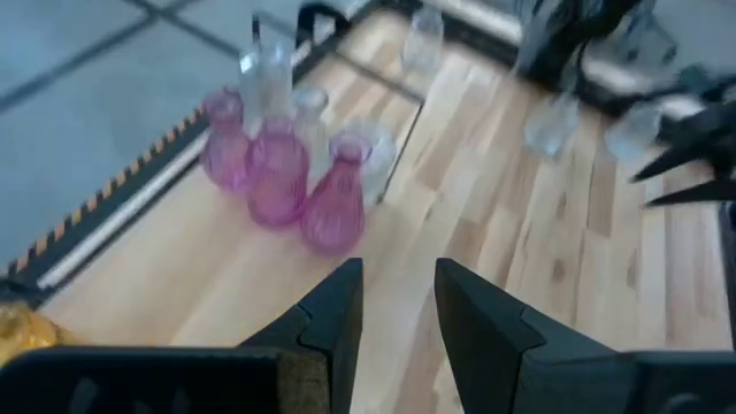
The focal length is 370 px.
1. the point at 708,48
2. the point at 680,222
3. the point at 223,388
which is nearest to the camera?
the point at 223,388

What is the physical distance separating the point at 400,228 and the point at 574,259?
0.255 m

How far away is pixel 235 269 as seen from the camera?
0.376 m

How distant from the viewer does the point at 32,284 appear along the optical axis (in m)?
0.340

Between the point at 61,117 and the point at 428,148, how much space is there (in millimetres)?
1619

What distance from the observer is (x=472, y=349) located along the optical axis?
0.257 ft

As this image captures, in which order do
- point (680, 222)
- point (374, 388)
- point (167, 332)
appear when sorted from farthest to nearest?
point (680, 222) → point (374, 388) → point (167, 332)

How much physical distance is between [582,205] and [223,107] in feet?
1.763

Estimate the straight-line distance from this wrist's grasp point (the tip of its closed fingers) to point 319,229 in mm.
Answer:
274

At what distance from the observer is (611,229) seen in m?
0.569

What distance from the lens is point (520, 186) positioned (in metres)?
0.579

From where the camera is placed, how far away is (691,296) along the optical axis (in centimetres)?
53.2

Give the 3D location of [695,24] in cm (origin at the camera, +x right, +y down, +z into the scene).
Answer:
(283.0, -161.9, 321.5)

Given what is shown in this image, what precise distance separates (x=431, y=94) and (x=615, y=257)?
1.272 ft

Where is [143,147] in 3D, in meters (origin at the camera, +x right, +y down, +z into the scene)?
(-0.905, -0.251, 1.474)

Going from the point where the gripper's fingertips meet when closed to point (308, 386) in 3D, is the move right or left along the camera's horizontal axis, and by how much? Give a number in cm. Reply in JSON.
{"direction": "left", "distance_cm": 1.7}

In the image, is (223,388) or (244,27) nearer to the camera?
(223,388)

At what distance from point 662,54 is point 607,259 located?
3366mm

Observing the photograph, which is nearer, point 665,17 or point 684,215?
point 684,215

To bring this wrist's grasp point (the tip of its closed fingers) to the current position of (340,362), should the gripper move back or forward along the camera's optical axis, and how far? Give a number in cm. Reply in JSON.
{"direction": "back", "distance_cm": 4.3}

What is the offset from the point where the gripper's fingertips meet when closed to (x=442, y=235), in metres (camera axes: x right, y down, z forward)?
(0.087, 0.014, 0.393)

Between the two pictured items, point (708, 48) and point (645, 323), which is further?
point (708, 48)

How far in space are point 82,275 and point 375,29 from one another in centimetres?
63.1

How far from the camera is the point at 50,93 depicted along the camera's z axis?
1520 millimetres

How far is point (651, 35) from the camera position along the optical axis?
3035 millimetres

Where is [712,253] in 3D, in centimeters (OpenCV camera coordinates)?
(54.3, 6.8, 58.5)

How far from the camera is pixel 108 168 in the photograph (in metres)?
1.396
